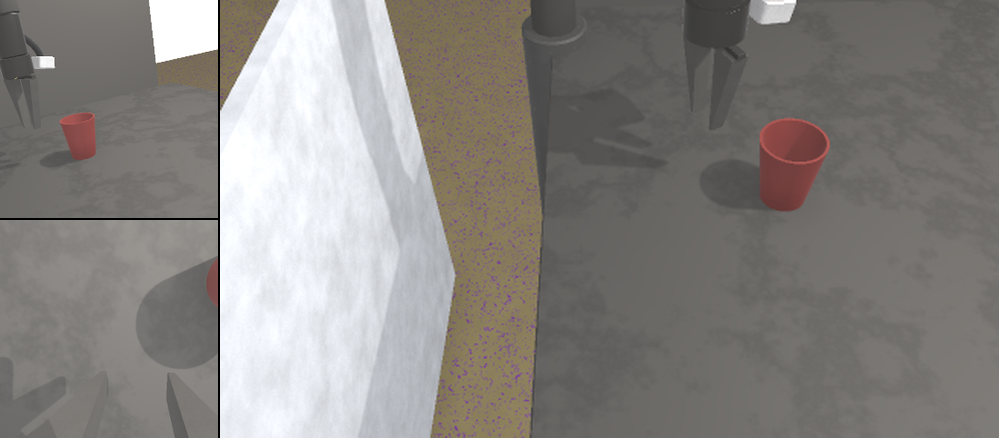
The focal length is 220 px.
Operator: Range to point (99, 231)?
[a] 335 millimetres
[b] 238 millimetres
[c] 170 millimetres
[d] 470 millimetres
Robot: [c]
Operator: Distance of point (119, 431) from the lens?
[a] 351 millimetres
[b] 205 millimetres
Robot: [b]
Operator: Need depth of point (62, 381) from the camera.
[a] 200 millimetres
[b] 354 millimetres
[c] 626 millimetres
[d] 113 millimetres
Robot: [a]
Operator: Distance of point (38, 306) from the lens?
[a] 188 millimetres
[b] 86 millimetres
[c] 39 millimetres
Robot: [a]
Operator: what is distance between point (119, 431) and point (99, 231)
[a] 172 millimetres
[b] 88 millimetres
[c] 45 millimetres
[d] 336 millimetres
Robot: [a]
